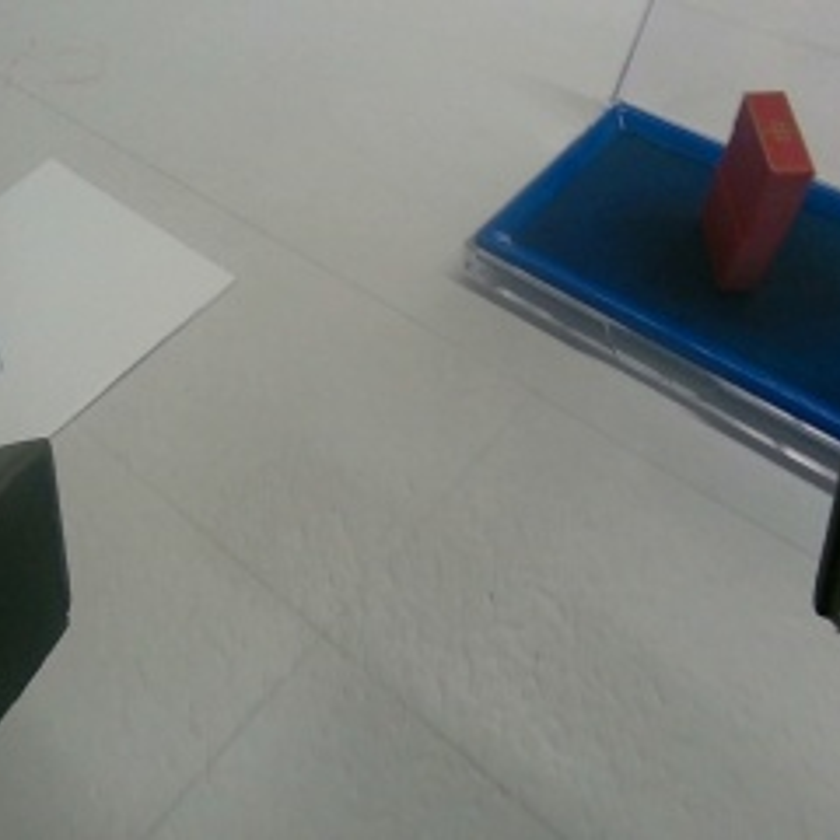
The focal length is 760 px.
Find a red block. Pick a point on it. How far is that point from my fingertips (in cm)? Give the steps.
Where the fingertips would meet: at (429, 463), depth: about 11.2 cm
Red block: at (764, 173), depth: about 18.9 cm
Forward = object depth - fingertip depth = 18.9 - 11.2 = 7.7 cm
Right of the fingertips: about 9.0 cm
Down from the fingertips: about -6.8 cm
Straight-line distance = sqrt(forward^2 + right^2 + down^2) = sqrt(7.7^2 + 9.0^2 + (-6.8)^2) = 13.7 cm
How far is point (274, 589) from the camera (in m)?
0.196
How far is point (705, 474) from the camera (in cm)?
20.4
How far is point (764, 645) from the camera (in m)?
0.179
